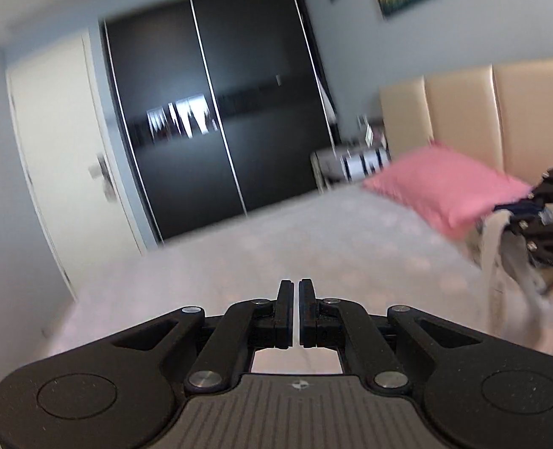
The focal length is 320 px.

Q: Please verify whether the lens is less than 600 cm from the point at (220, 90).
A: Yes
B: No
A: A
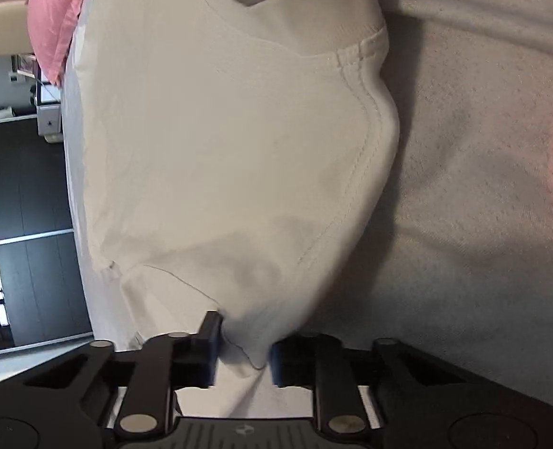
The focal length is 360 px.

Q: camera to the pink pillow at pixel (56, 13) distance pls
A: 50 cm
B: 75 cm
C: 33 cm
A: B
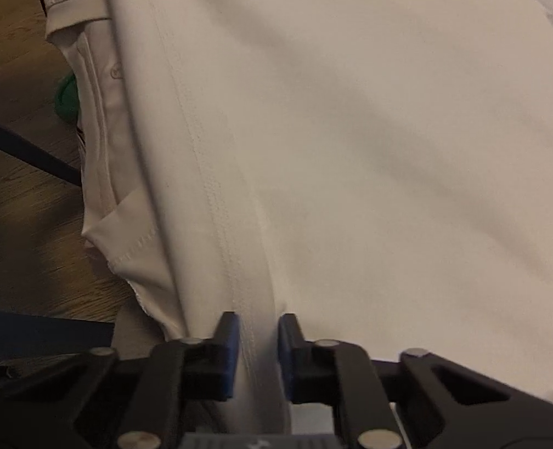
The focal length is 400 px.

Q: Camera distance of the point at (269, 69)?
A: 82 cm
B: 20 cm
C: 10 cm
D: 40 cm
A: B
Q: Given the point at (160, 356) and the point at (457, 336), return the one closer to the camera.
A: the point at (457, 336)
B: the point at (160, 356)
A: B
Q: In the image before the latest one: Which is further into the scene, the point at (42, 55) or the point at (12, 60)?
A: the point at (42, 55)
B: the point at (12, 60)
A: B
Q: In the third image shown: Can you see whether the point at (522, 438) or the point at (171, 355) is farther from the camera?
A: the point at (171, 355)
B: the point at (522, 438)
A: A
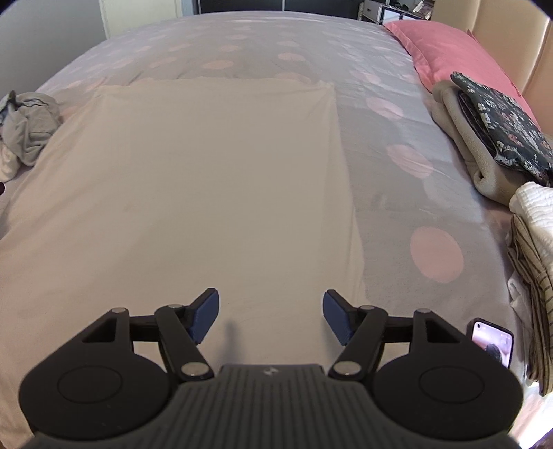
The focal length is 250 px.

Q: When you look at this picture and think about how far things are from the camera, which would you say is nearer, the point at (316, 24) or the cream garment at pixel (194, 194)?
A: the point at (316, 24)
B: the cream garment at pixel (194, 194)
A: B
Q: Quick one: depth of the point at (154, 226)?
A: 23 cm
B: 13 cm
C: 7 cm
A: A
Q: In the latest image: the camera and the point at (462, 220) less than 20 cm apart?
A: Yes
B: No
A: B
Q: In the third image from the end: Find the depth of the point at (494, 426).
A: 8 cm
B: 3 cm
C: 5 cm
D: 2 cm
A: C
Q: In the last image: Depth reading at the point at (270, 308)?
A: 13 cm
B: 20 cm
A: B
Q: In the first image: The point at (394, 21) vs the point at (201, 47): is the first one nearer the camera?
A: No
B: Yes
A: B
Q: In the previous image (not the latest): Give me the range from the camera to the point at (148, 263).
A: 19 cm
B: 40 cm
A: A
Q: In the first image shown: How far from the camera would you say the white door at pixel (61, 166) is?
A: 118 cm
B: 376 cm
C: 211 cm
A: C
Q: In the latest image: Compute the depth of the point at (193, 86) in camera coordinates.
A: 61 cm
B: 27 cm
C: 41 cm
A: C
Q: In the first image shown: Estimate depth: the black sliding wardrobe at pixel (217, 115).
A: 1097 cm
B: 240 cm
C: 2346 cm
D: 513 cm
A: B
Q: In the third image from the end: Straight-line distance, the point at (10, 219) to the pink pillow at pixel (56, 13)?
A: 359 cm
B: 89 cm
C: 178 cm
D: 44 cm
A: C
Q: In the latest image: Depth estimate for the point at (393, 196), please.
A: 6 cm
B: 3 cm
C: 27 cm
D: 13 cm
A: C
